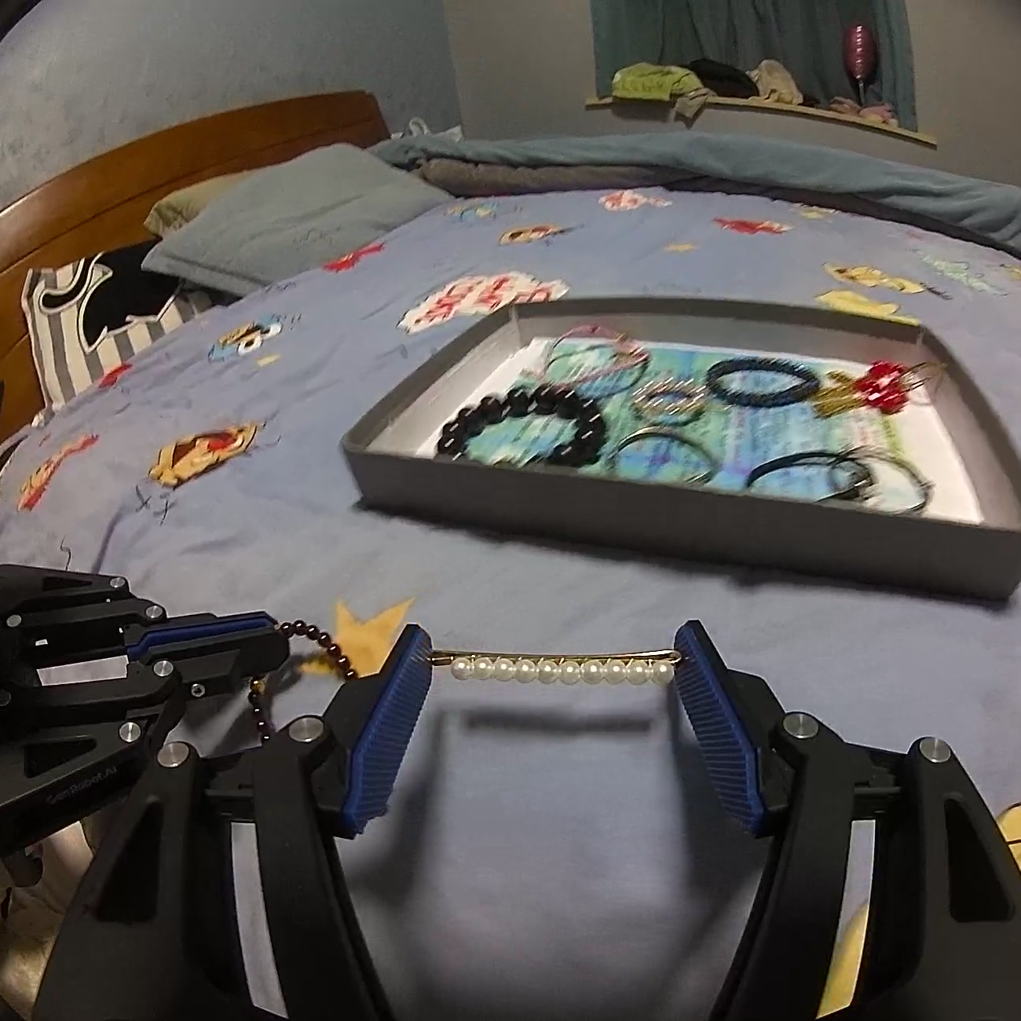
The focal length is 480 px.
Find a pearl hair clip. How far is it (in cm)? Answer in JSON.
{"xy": [525, 667], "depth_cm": 10.9}
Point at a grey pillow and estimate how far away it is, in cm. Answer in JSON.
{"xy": [316, 207], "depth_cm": 77.8}
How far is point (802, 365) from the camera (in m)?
0.26
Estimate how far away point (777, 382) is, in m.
0.25
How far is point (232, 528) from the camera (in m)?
0.21
